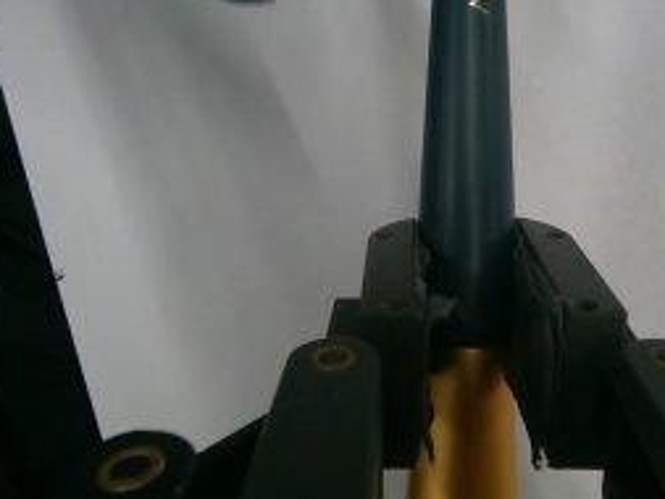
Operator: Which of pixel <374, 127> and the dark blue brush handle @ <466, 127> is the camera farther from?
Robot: That's pixel <374, 127>.
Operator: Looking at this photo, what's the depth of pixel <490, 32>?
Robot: The depth is 0.086 metres.
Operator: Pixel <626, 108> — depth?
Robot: Estimated at 0.143 metres.
